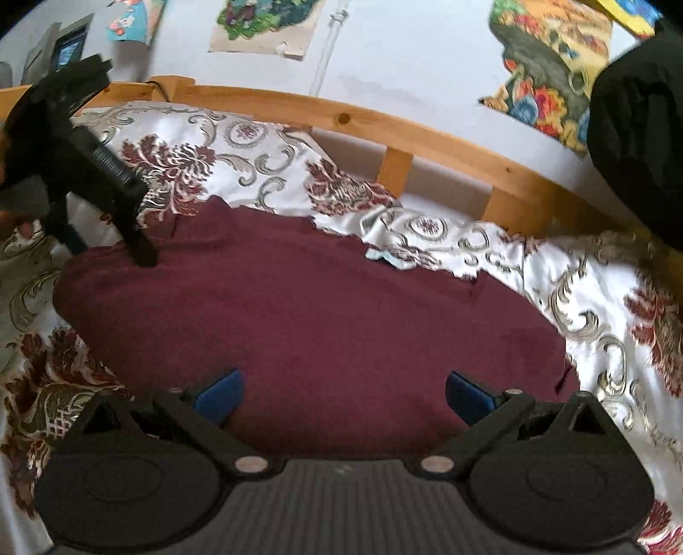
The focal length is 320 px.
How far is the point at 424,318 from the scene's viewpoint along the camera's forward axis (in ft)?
0.823

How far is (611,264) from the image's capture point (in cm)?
31.6

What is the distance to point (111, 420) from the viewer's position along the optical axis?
0.063 m

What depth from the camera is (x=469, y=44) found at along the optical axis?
1.335 ft

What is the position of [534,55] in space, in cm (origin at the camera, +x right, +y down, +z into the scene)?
(34.6, -44.6, 37.5)

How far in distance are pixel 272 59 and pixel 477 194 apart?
0.482m

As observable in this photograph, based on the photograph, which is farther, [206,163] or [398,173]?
[398,173]

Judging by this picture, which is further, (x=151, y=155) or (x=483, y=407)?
(x=151, y=155)

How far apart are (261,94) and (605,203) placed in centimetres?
69.3

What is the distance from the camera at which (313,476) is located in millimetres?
52

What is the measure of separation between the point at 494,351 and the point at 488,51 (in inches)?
21.13

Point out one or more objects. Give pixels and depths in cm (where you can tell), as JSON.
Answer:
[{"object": "white bedspread", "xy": [555, 273], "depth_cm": 34.5}, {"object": "maroon garment", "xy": [307, 307], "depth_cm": 23.5}, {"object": "wooden bed rail", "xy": [427, 136], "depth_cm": 45.3}, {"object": "small pale blue scrap", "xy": [383, 256], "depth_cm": 32.0}, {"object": "dark cloth mass", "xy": [636, 128]}]

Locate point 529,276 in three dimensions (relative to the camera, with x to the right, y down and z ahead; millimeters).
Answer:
(227, -26, 346)

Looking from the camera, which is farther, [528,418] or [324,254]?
[324,254]

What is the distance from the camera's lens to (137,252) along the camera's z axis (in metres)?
0.196

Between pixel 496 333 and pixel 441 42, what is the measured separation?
526 mm

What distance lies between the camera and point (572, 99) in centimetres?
39.0

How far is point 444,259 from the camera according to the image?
359mm
